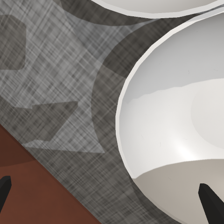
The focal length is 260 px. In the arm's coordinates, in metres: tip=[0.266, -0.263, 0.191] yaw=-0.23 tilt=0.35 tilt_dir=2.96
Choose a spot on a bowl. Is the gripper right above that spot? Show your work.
Bowl: pixel (216, 115)
Spot straight below the gripper: (167, 77)
Offset right in the picture ~ 0.042 m
Offset up in the picture ~ -0.030 m
Picture right, in the arm's axes = (cos(yaw), sin(yaw)) = (cos(-0.23), sin(-0.23)) = (0.974, -0.228)
Picture up, in the arm's axes = (-sin(yaw), cos(yaw)) = (0.228, 0.974)
Move = offset right * picture right + offset up * picture up = 0.042 * (0.974, -0.228) + (-0.030) * (0.228, 0.974) = (0.034, -0.039) m
Target = tip + move = (0.266, -0.263) + (0.034, -0.039) = (0.300, -0.302) m
Length of the move = sqrt(0.034**2 + (-0.039)**2) = 0.052 m
Lined up (within 0.02 m)? 0.052 >= 0.02, so no
